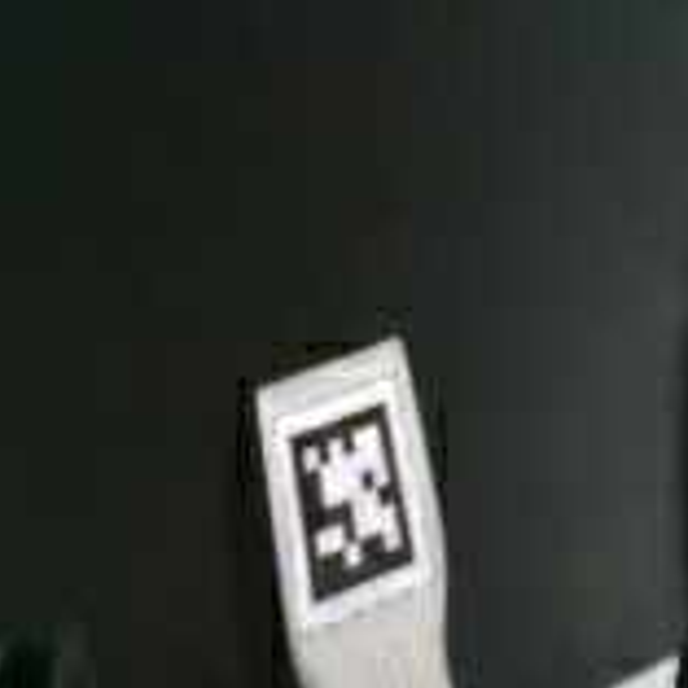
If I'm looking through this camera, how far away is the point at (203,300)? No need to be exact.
16 cm

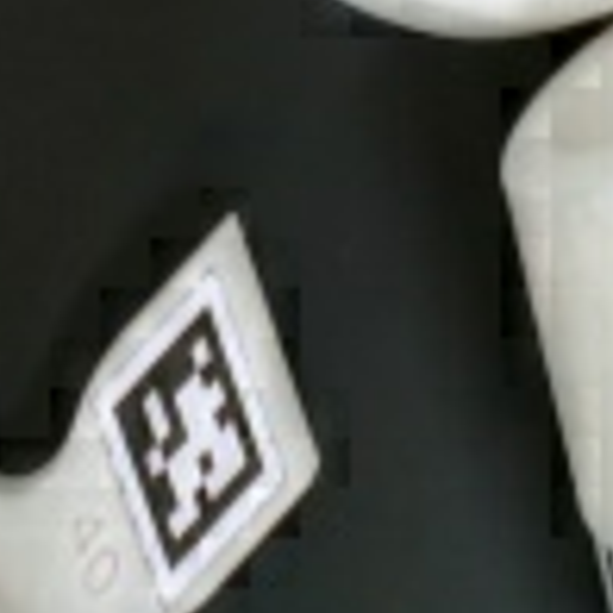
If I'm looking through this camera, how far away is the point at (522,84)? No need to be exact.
20 cm

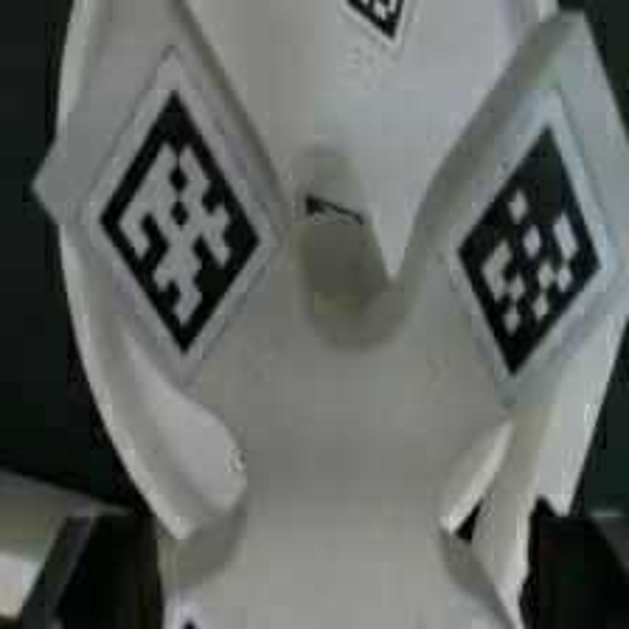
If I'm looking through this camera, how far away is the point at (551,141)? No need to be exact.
8 cm

